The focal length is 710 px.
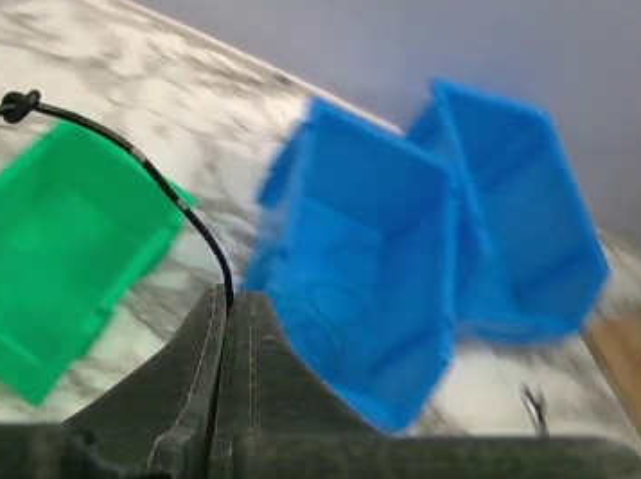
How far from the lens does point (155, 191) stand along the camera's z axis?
52.4 centimetres

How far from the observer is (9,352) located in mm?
440

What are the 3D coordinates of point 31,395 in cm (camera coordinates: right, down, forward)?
(-18.8, 10.2, 44.5)

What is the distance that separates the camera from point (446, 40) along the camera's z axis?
73.1cm

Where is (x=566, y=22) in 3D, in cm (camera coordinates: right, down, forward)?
(24.0, -21.3, 70.0)

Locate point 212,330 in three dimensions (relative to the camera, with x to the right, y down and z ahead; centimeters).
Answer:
(-1.8, 1.5, 11.4)

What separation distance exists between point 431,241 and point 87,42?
379 millimetres

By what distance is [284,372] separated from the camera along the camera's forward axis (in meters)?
0.10

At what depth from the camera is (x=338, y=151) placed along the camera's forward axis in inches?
25.01

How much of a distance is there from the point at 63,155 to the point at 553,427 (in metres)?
0.51

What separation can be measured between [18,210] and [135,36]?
260 millimetres

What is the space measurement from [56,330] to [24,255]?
66 millimetres

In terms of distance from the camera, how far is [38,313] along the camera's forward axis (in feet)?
1.66

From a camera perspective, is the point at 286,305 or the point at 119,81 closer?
the point at 286,305

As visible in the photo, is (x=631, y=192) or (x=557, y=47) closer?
(x=557, y=47)

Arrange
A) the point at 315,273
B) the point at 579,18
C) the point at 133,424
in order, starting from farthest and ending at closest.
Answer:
the point at 579,18
the point at 315,273
the point at 133,424

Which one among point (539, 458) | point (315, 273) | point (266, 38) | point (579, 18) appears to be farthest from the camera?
point (266, 38)

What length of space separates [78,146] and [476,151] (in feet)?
1.49

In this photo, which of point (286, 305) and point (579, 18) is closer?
point (286, 305)

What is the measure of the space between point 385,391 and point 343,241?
0.17 metres

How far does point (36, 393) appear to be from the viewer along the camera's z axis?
44.5cm

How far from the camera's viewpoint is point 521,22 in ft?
2.31

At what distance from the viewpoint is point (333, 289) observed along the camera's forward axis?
2.119ft
